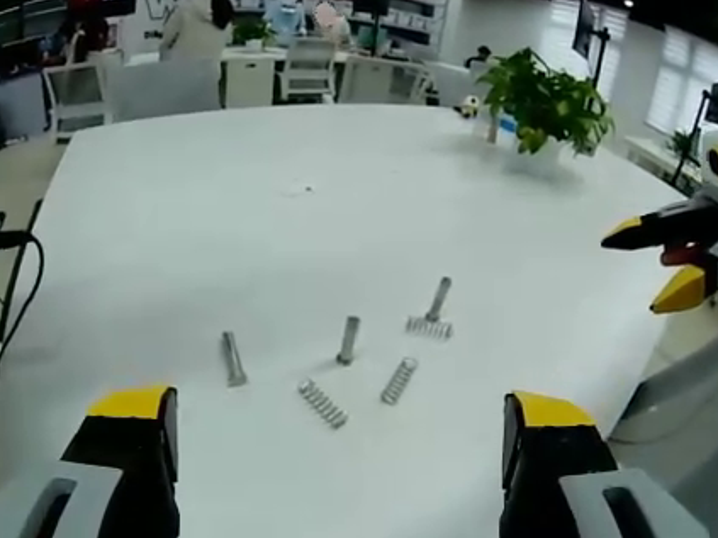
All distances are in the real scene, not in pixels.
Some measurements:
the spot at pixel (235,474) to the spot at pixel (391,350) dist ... 19.7 centimetres
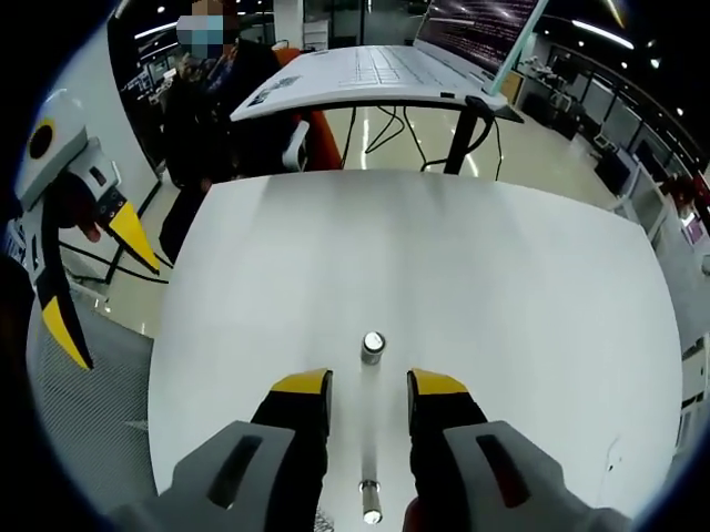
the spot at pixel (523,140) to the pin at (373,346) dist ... 323.8 centimetres
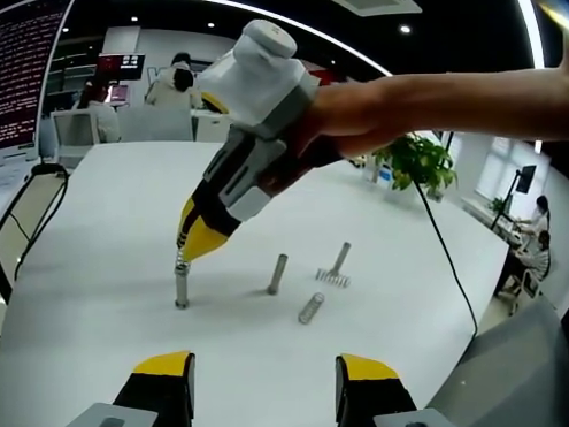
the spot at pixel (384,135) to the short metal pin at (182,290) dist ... 24.5 centimetres
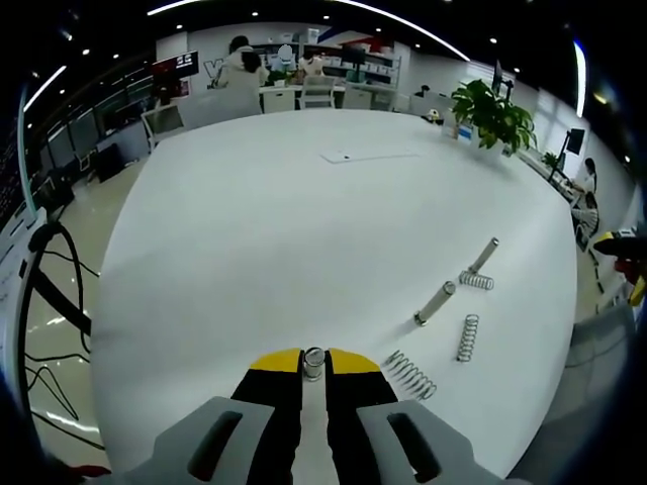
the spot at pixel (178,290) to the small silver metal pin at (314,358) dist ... 17.4 centimetres
